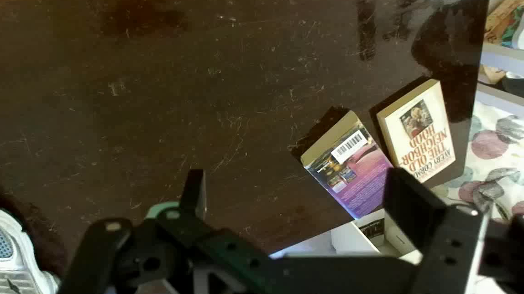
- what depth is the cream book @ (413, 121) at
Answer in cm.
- Approximately 51.7 cm
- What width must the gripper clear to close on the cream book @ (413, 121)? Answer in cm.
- Approximately 11.0 cm
